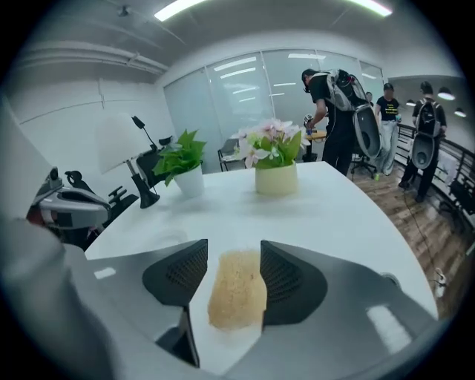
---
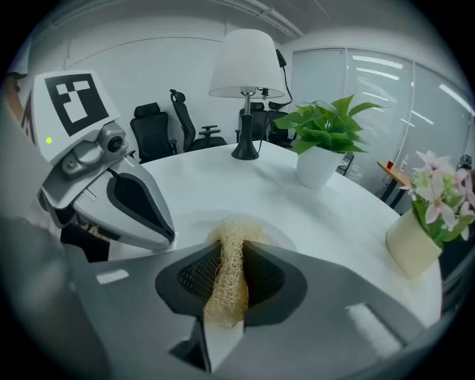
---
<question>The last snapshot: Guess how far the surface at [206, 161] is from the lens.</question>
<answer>Somewhere near 0.33 m.</answer>
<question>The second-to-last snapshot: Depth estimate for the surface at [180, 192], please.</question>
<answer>The camera is 0.43 m from the surface at [180, 192].</answer>
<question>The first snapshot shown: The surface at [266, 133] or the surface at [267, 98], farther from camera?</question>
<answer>The surface at [267, 98] is further away.</answer>
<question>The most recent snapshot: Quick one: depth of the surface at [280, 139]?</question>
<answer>About 1.94 m.</answer>
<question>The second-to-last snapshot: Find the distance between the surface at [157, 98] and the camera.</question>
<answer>1.74 m, roughly.</answer>
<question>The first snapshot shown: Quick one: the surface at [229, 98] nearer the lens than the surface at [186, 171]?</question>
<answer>No.</answer>
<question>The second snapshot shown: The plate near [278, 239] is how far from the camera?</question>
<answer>The plate near [278, 239] sits about 0.13 m away.</answer>
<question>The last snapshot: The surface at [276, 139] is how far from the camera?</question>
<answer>Looks like 1.92 m.</answer>
